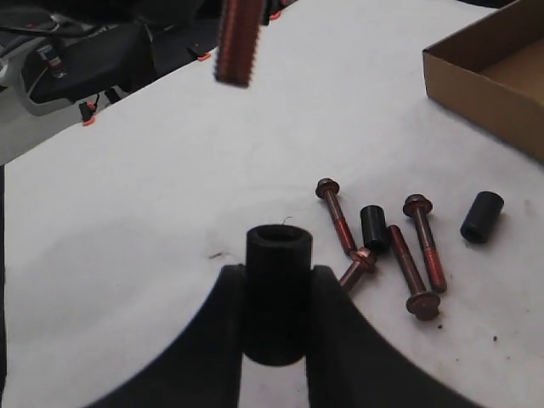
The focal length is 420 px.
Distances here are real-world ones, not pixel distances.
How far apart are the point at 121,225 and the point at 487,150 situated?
0.340 m

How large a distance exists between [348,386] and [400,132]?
1.083 ft

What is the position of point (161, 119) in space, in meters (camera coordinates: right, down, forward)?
(-0.149, -0.088, 0.552)

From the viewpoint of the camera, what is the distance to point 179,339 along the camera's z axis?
81 mm

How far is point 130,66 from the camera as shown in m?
1.702

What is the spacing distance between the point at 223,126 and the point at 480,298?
329mm

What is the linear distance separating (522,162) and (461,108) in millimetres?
72

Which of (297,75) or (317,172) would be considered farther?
(297,75)

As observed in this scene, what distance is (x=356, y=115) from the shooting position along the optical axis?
41.7 centimetres

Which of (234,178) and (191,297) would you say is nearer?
(191,297)

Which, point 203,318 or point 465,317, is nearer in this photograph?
point 203,318

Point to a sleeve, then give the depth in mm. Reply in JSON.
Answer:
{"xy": [279, 254], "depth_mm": 107}

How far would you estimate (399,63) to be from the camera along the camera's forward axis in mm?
454

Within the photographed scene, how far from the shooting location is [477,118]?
34.9 cm

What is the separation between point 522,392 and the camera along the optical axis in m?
0.214

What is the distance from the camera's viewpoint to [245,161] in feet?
1.398

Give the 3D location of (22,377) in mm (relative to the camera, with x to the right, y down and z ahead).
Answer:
(-195, 149, 326)

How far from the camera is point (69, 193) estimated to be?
496mm
